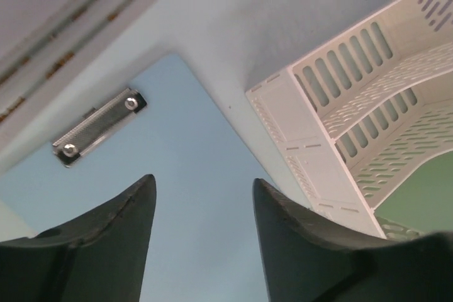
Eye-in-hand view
Relative to the jaws, the side-to-side position of the blue board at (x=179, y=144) is 2.6 centimeters to the left.
For the fingers to line up with the cream file rack at (x=362, y=109), the hand should shift 17.1 centimeters to the right.
Along the gripper's pointing direction, the cream file rack at (x=362, y=109) lies ahead of the fingertips by 13.8 centimeters.
The remaining forward travel before the fingers are even with the blue board is 11.2 centimeters.
